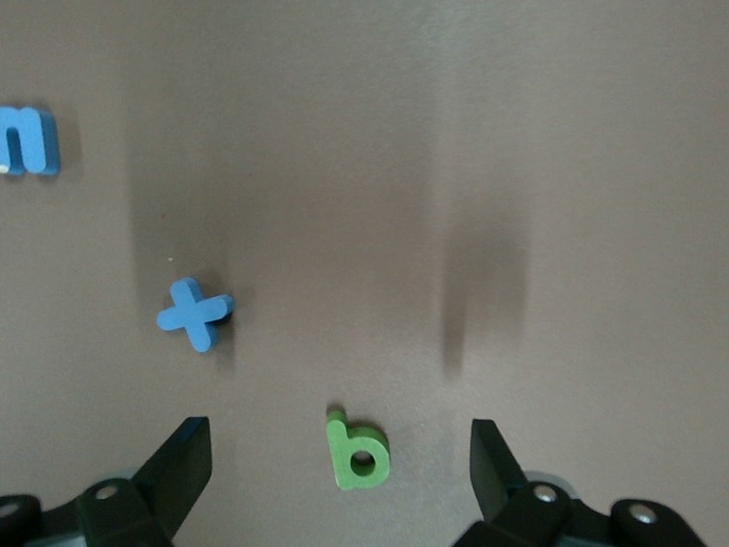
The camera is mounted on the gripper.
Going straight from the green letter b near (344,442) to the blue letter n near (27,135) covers 17.1 cm.
